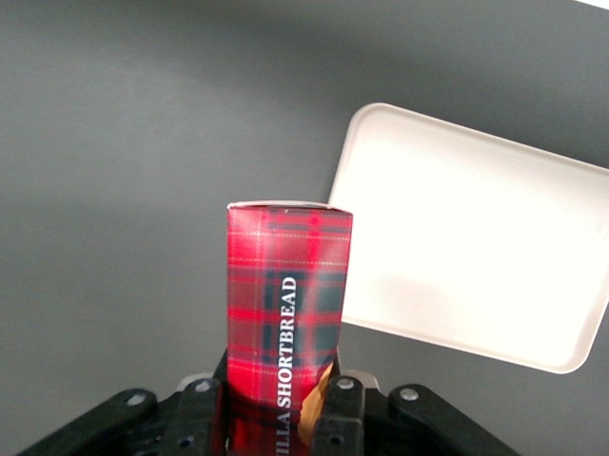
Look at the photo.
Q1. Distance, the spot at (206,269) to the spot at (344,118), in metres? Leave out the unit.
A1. 0.247

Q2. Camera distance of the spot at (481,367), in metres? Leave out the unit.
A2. 0.477

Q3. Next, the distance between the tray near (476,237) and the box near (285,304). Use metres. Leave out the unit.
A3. 0.409

